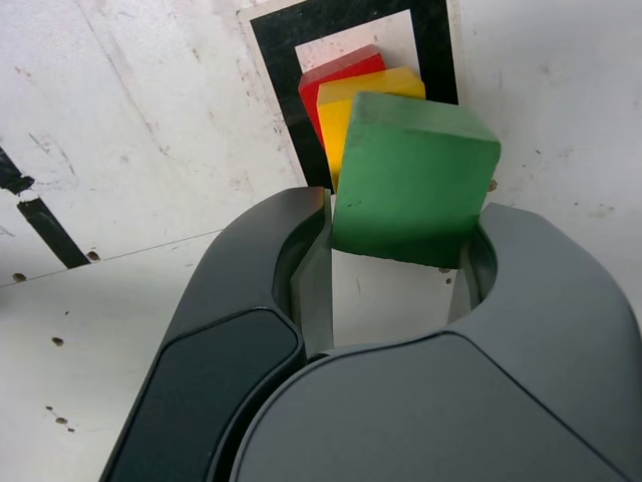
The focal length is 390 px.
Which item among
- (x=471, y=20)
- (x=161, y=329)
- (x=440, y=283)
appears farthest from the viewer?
(x=161, y=329)

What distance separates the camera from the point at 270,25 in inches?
7.87

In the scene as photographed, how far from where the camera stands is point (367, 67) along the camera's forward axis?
0.18 meters

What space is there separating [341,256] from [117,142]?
16.0cm

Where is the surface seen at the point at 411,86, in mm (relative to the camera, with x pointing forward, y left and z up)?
(147, -35, 58)

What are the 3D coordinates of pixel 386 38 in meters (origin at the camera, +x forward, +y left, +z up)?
(0.202, -0.036, 0.105)

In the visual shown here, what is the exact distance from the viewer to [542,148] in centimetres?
23.1

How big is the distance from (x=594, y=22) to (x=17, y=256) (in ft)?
1.27

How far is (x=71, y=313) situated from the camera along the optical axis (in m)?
0.31

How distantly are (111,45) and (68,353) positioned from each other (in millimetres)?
264

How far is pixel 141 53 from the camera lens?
208 millimetres

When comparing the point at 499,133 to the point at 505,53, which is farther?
the point at 499,133

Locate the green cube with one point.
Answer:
[413, 176]

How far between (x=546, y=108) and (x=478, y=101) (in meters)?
0.04

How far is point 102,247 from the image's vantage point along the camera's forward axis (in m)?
0.28

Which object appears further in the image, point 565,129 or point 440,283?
point 440,283

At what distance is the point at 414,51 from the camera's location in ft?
0.67

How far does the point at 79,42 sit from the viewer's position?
0.21m
